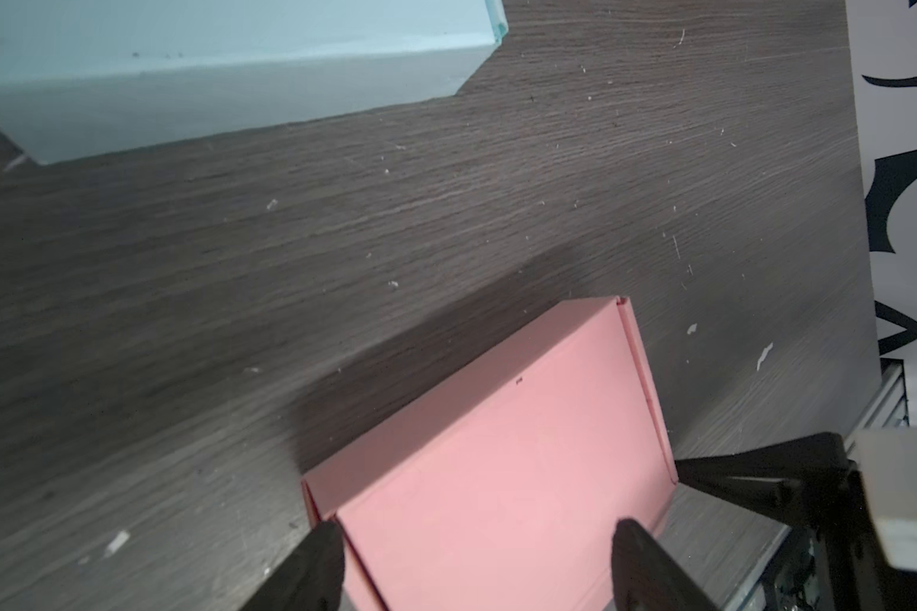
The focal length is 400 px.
| required lateral move for the finished light blue box at pixel <93, 67> | left |
| depth to the pink paper box at pixel <480, 496> | 6 inches |
| viewer distance to the finished light blue box at pixel <93, 67> | 4 inches |
| EE vertical move in image to aim at the finished light blue box at pixel <93, 67> | up |
